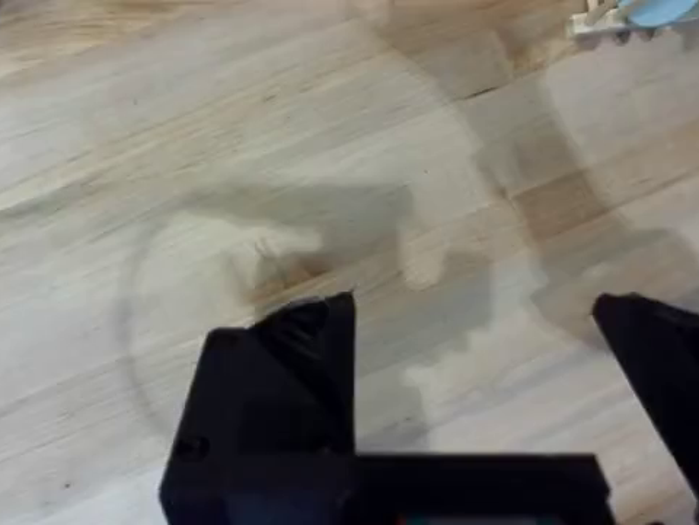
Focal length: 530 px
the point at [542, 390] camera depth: 45.5 centimeters
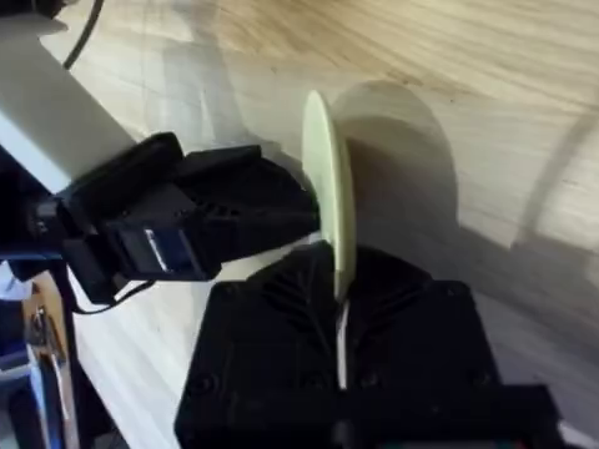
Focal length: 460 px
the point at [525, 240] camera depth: 17.2 centimeters
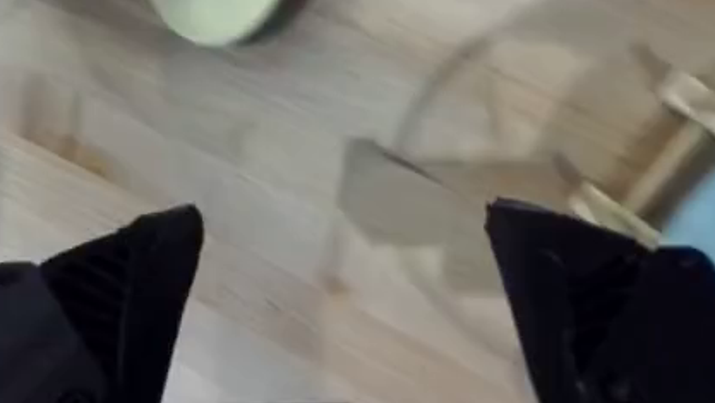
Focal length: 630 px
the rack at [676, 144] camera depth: 30.9 centimeters
